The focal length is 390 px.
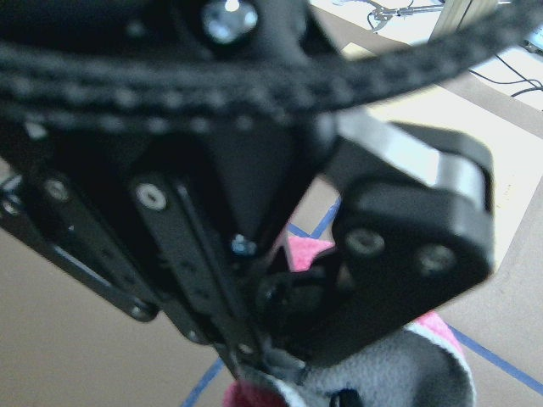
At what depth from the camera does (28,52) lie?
60 mm

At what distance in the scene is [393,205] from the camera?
0.069m

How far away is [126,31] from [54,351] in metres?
0.384

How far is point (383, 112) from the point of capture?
1.785 ft

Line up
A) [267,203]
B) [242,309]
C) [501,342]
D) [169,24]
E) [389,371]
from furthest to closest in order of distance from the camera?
[501,342], [389,371], [242,309], [267,203], [169,24]

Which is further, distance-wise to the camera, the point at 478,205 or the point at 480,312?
the point at 480,312

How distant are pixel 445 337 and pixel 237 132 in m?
0.121

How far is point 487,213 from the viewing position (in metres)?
0.072

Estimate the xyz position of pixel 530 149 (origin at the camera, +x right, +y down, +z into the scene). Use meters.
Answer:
(0.347, -0.071, 0.526)

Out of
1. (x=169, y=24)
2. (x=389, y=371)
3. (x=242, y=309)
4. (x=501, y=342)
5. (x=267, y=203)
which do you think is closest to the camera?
(x=169, y=24)

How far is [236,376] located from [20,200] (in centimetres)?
9.6

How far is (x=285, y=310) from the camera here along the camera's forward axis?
11.4 centimetres

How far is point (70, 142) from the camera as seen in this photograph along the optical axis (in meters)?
0.082

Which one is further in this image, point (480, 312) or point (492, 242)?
point (480, 312)

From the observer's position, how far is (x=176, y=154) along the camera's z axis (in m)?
0.076

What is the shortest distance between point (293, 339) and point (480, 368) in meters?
0.348

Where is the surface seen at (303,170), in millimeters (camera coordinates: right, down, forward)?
(6, -6, 73)

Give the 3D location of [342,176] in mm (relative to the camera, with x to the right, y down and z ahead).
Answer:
(13, -5, 73)

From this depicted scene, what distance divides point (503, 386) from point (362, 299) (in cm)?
38.1

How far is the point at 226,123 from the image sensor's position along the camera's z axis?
60mm

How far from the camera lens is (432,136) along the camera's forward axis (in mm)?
79

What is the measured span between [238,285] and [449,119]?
1.735 ft

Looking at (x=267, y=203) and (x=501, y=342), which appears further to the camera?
(x=501, y=342)
